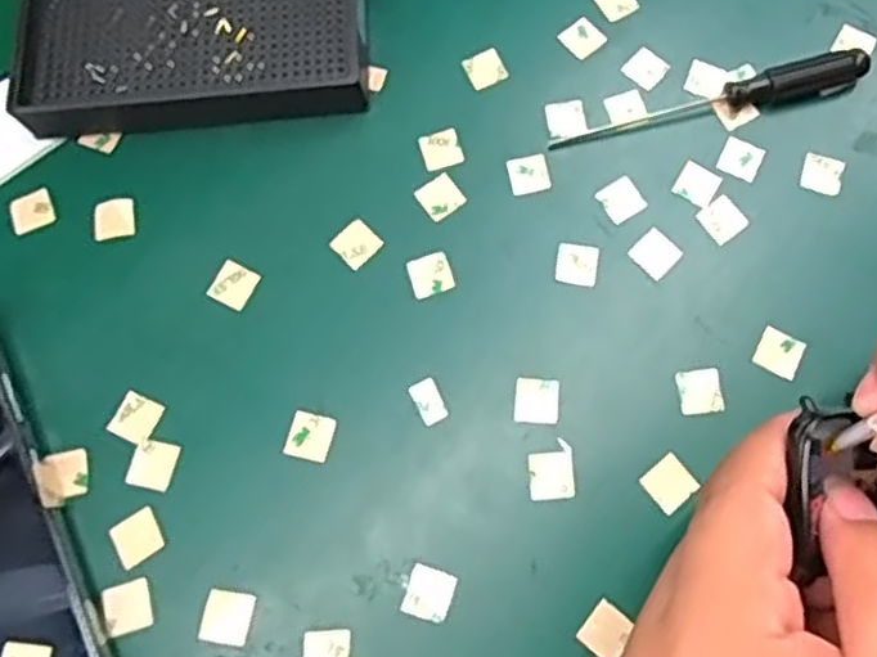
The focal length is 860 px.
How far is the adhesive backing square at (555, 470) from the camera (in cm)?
30.6
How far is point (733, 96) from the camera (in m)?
0.34
